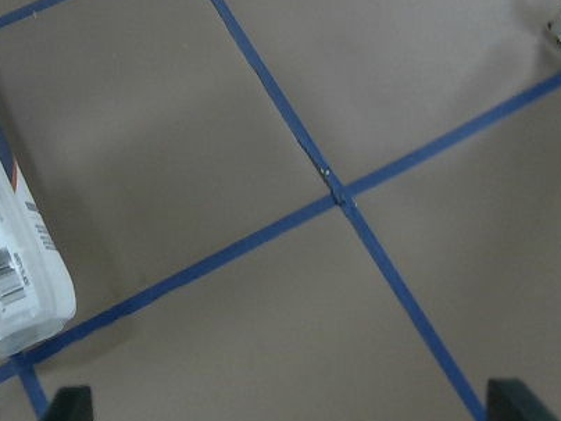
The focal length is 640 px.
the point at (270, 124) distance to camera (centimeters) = 46.6
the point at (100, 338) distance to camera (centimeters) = 41.9
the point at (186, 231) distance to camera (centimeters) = 44.1
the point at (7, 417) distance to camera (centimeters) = 40.2
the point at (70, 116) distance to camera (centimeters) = 45.0
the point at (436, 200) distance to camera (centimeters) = 46.2
